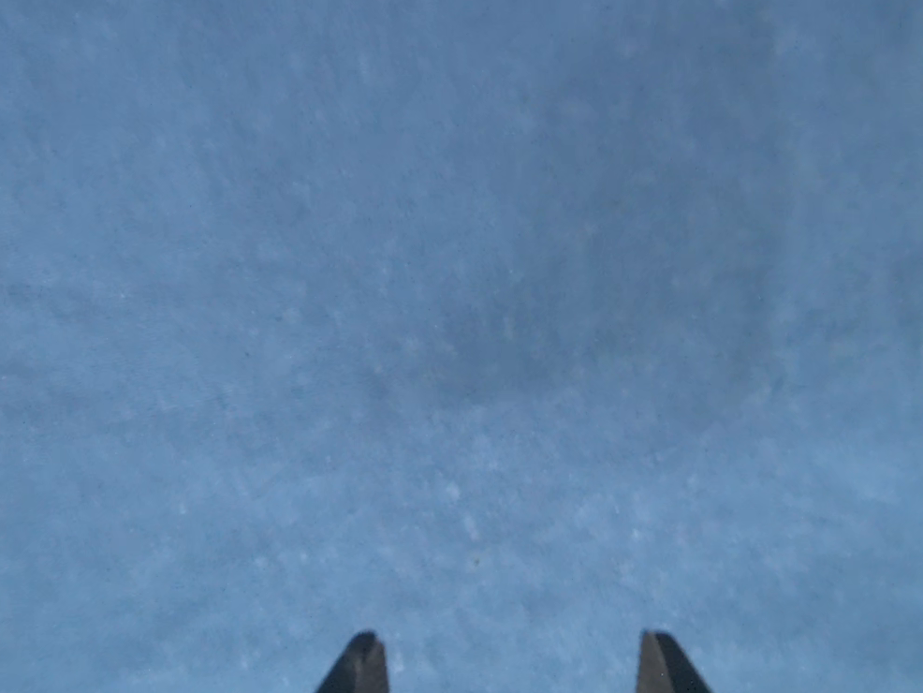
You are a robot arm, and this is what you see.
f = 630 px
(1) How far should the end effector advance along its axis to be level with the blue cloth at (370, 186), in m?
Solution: 0.054
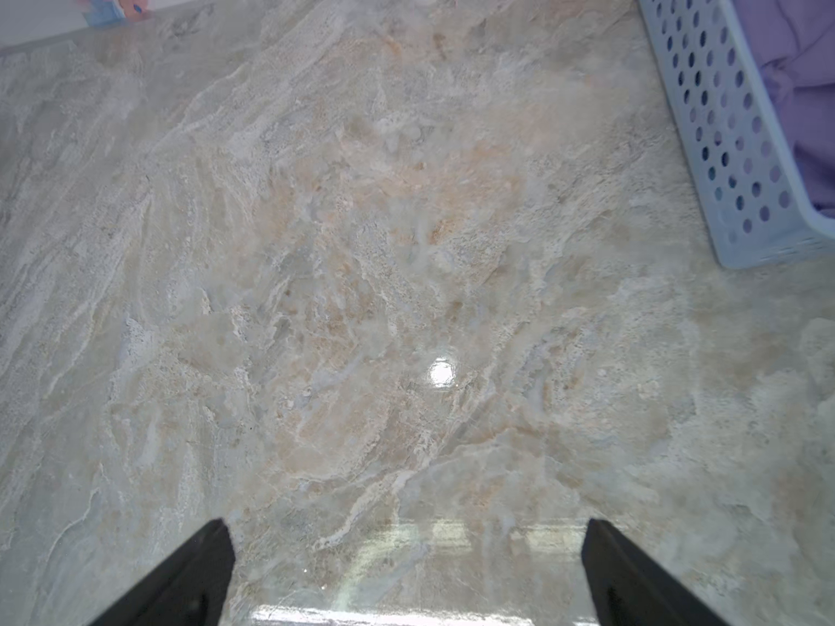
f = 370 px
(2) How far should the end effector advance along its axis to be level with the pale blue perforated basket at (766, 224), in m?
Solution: 0.153
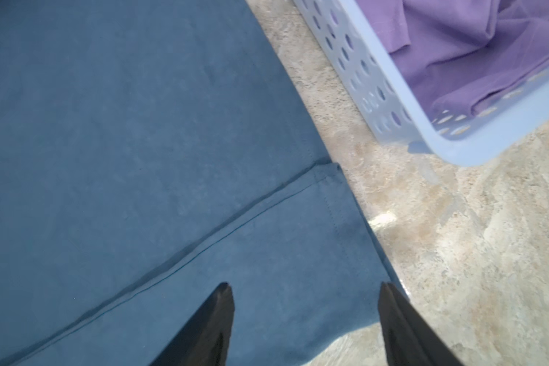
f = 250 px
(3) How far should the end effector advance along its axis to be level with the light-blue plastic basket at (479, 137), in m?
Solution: 0.027
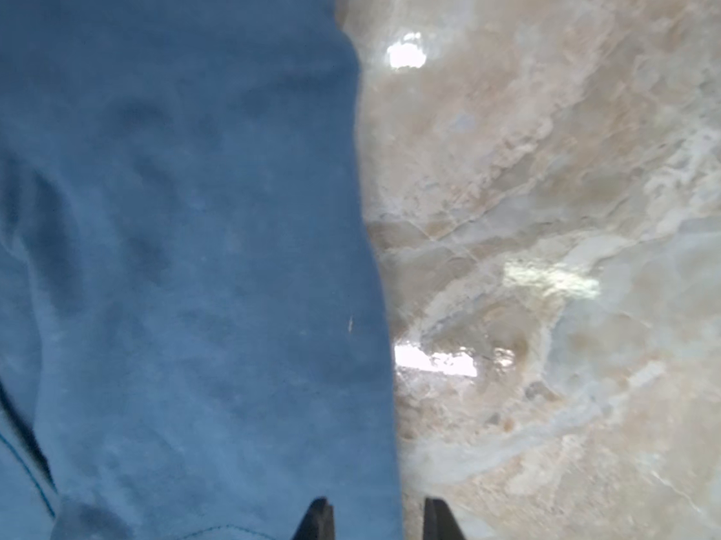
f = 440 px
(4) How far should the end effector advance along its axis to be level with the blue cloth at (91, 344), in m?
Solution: 0.041
